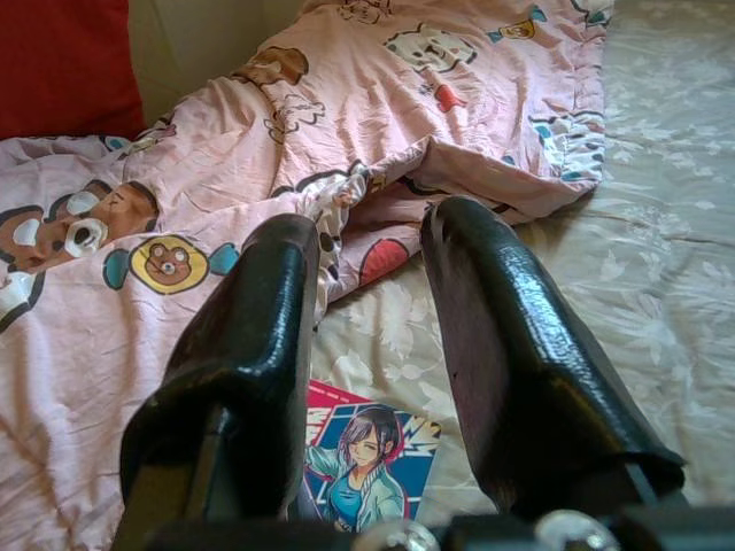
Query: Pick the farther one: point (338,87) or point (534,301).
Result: point (338,87)
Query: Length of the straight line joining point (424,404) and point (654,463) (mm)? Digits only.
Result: 366
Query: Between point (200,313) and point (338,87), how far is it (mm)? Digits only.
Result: 789
